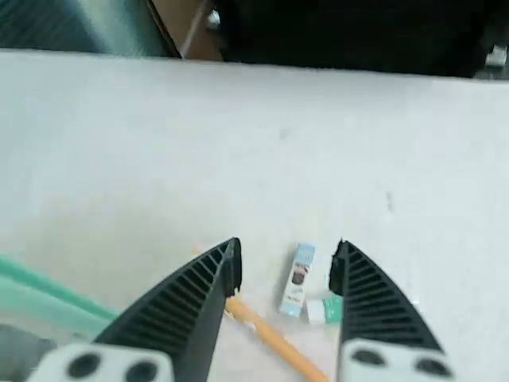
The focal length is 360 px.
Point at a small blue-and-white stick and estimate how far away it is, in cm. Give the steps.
Location: (298, 287)
Endpoints: (288, 314), (308, 244)
Apparent size = sqrt((308 - 288)^2 + (314 - 244)^2) = 73 px
True size: about 6.2 cm
Distance = focal length * true size / apparent size = 360 * 6.2 / 73 = 30.6 cm
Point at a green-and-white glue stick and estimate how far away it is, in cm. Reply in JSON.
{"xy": [320, 309], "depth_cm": 29.5}
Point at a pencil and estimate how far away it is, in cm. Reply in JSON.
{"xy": [274, 341], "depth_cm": 28.4}
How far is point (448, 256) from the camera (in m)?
0.310
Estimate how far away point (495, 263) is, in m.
0.302
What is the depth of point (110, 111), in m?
0.469
